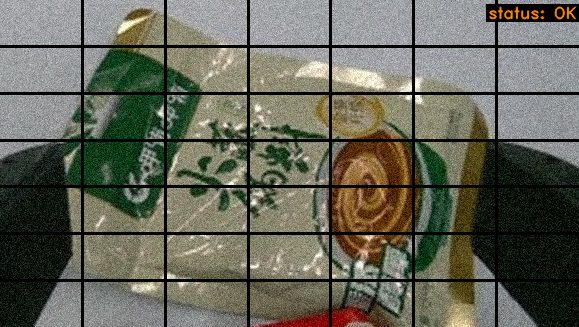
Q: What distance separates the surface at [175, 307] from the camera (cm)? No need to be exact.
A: Approx. 20 centimetres
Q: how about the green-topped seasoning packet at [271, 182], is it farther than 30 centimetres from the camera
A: Nope
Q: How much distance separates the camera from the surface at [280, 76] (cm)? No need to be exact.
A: Approx. 24 centimetres
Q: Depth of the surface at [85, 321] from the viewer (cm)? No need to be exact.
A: Approx. 19 centimetres
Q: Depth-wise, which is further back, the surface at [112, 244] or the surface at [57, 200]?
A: The surface at [112, 244]
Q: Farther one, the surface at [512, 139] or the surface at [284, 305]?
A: The surface at [512, 139]
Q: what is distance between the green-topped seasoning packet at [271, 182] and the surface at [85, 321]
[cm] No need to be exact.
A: Approx. 9 centimetres
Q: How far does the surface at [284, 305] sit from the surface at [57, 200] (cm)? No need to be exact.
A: Approx. 13 centimetres
